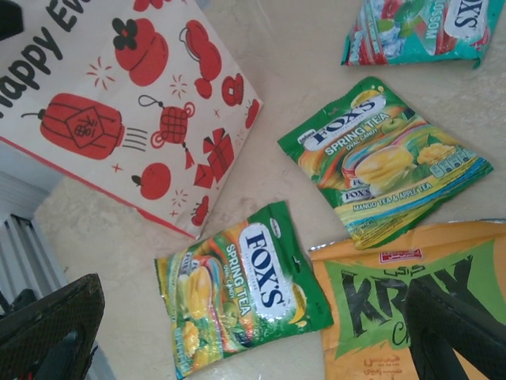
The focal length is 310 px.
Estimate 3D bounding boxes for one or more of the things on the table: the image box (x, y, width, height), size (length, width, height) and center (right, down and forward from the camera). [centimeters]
1. green candy bag: [278, 77, 215, 172]; [16.4, 13.0, 2.9]; [11.9, -3.7, 31.8] cm

